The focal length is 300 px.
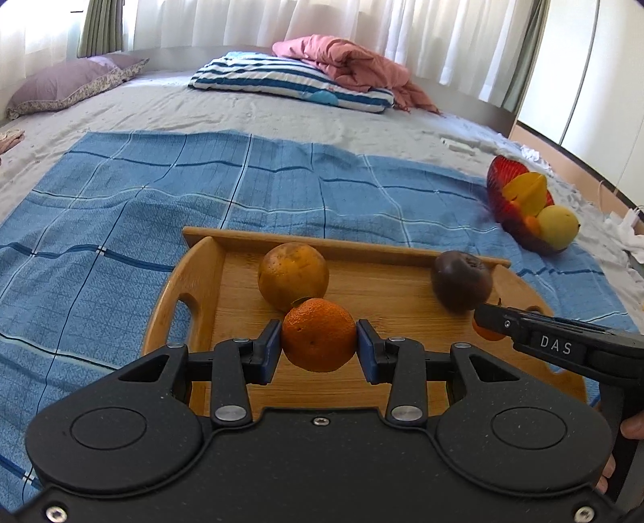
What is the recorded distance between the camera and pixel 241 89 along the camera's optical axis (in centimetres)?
86.1

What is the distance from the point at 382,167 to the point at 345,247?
0.924 ft

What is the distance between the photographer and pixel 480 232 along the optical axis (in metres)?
0.414

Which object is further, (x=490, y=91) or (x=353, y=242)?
(x=490, y=91)

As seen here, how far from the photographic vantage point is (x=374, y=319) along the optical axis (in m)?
0.244

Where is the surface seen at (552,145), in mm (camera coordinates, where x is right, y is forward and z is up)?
(1147, 1088, 538)

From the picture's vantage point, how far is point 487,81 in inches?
52.74

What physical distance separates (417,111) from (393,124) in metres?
0.455

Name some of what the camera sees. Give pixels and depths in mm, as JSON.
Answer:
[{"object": "dark brown fruit", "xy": [461, 280], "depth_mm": 247}, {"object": "wooden tray", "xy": [201, 277], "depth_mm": 220}, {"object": "dull orange", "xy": [293, 276], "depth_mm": 208}, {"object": "bright orange", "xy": [318, 340], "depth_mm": 129}]

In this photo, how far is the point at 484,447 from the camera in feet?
0.144

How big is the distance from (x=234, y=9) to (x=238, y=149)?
1.194 meters

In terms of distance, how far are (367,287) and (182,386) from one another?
211mm

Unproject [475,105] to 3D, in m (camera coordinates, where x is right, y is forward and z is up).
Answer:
(0.917, 1.454, 0.877)

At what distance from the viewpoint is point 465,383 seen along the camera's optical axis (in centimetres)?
6.9

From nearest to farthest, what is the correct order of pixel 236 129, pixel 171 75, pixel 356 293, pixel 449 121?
1. pixel 356 293
2. pixel 236 129
3. pixel 171 75
4. pixel 449 121

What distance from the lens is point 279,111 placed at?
2.367 ft

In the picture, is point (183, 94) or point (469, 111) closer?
point (183, 94)

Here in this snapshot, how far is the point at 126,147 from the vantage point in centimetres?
38.3
